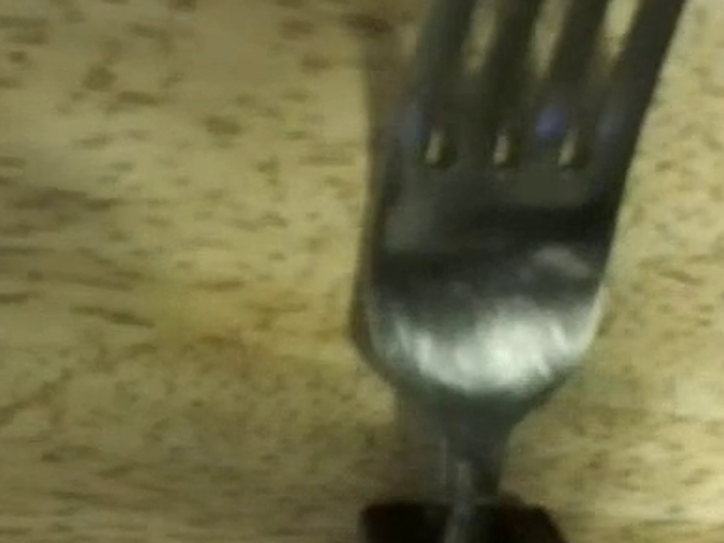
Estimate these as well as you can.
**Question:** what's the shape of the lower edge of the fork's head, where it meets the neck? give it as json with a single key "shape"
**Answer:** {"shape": "rounded, tapering into a narrow neck"}

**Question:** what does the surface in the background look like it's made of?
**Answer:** wood, or something wood-look

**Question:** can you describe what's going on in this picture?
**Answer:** it's a blurry close-up of a shiny fork on a light brown surface with darker flecks. the tines point up and run out of the top of the frame, and there's something dark at the bottom by the fork's neck. nothing else is clearly visible.

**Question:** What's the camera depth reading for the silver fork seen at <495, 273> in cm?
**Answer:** The distance between the lens and the silver fork seen at <495, 273> is 14.4 centimeters.

